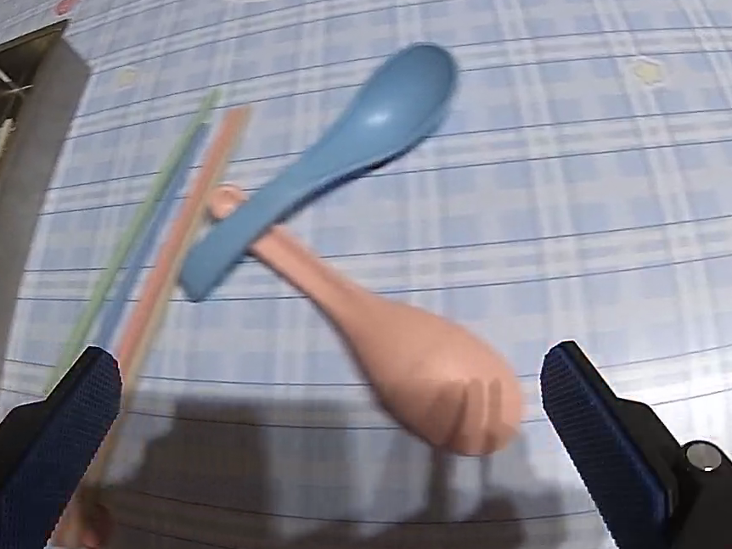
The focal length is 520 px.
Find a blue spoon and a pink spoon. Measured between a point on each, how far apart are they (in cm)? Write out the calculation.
Blue spoon: at (398, 107), depth ≈ 21.2 cm
Pink spoon: at (436, 378), depth ≈ 15.4 cm
Difference across the image ≈ 9.4 cm
Depth difference = 21.2 − 15.4 = 5.8 cm
Total distance = √(difference across the image² + depth difference²) = √(9.4² + 5.8²) = 11.0 cm
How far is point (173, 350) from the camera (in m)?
0.206
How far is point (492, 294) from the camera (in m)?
0.180
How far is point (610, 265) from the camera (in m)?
0.171
